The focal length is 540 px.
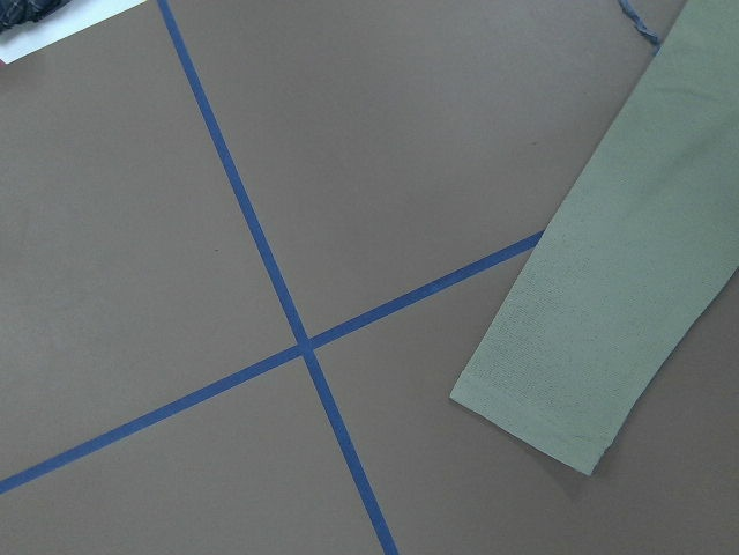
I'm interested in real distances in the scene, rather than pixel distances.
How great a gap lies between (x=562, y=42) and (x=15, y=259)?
54.7 cm

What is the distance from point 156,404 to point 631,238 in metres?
0.420

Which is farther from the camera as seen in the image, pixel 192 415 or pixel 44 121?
pixel 44 121

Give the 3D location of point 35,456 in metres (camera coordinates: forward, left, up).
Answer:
(0.446, 0.279, -0.146)

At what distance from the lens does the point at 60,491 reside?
43.7 centimetres

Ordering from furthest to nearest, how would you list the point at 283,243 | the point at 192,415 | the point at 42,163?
the point at 42,163 → the point at 283,243 → the point at 192,415

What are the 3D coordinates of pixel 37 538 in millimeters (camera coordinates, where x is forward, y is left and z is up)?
(430, 268, -208)

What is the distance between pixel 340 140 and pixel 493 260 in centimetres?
17.8

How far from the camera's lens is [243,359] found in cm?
45.2

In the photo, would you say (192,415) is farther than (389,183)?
No

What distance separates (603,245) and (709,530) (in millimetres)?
226

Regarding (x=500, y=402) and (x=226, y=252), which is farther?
(x=226, y=252)

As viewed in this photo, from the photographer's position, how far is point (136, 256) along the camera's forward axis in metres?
0.484

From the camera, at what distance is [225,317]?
1.518ft

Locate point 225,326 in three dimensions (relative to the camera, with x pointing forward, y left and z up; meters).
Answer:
(0.461, 0.124, -0.039)

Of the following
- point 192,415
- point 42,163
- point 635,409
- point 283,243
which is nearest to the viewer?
point 635,409

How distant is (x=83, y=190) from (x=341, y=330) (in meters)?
0.282

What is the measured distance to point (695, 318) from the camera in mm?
428

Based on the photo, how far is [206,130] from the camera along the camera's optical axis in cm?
51.1

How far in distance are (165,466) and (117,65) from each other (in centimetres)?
39.1

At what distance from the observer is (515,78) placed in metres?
0.496

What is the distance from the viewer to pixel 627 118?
47.6 cm

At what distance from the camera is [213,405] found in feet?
1.459
